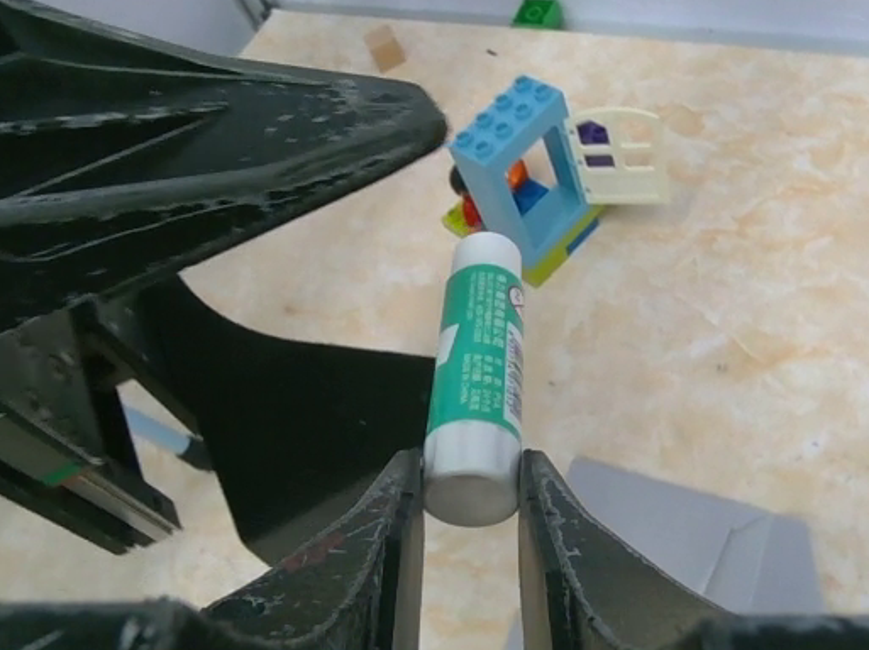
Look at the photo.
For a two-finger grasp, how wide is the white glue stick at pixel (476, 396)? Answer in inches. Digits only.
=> 0.7
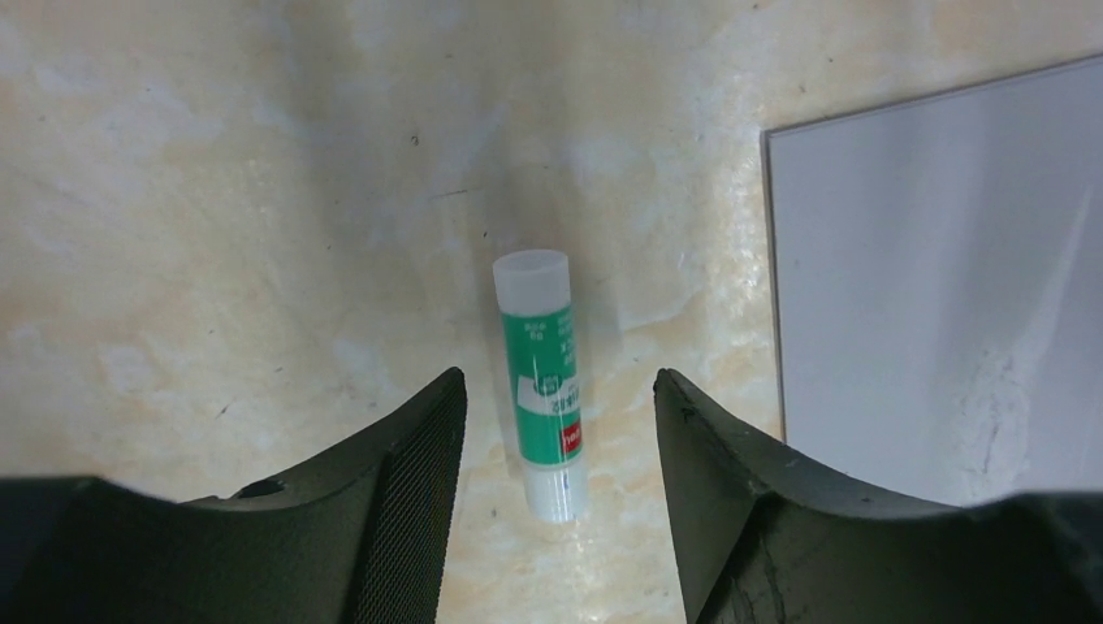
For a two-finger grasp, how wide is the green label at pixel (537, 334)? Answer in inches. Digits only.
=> 0.7
